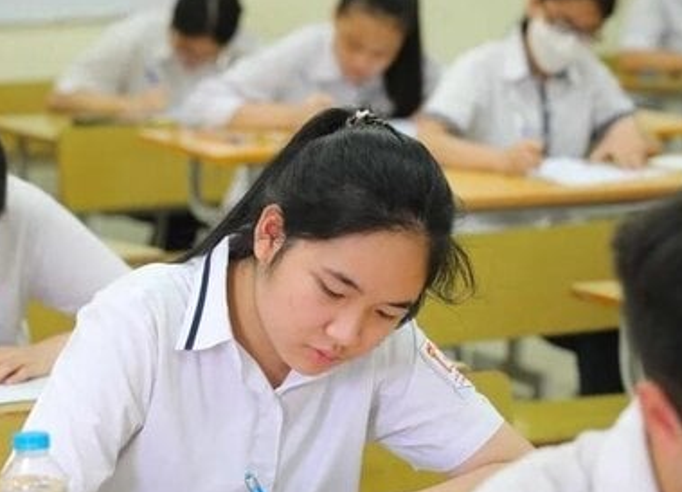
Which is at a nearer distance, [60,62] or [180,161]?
[180,161]

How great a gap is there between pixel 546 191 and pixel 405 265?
9.43ft

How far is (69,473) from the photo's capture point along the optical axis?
2.19 meters

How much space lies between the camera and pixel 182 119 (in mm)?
6732

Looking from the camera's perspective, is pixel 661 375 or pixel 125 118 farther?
pixel 125 118

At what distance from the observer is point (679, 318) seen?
1.21 metres

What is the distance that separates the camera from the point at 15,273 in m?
3.42

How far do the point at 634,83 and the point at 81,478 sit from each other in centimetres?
665

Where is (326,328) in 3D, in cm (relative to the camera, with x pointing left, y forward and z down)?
(1, 218, 9)

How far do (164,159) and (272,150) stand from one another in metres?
1.01

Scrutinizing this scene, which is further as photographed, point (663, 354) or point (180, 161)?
point (180, 161)

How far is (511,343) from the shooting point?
221 inches

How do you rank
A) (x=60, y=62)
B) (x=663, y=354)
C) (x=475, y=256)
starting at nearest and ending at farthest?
(x=663, y=354), (x=475, y=256), (x=60, y=62)

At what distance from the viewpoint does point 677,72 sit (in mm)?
8498

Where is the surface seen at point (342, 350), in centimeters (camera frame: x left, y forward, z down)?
(0, 219, 11)

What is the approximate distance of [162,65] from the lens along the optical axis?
7411 millimetres

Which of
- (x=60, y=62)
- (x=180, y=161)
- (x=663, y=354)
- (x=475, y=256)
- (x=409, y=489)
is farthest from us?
(x=60, y=62)

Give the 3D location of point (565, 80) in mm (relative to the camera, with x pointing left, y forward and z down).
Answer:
(-605, 5716, -445)

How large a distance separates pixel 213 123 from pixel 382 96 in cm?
52

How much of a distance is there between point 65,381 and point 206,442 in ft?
0.63

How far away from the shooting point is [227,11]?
717 centimetres

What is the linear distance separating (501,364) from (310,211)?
3997mm

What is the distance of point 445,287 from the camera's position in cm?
229
